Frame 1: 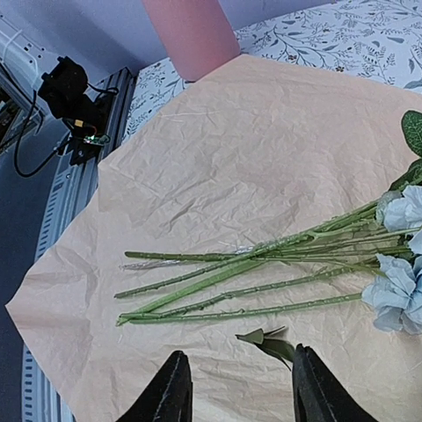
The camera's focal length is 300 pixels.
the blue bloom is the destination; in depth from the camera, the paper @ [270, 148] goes closer
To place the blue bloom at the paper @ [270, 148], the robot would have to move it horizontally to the left in the image.
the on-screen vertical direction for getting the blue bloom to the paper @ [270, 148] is up
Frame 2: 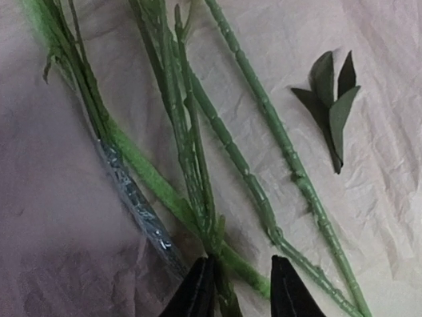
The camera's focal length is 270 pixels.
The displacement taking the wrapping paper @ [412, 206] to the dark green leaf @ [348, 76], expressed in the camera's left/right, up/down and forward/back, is 4 cm left, 6 cm up and 0 cm forward.
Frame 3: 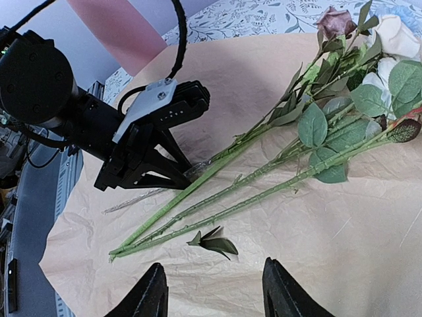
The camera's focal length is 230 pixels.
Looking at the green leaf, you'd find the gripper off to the left in this shot.
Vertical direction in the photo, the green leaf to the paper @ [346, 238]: down.
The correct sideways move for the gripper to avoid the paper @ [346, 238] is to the left.
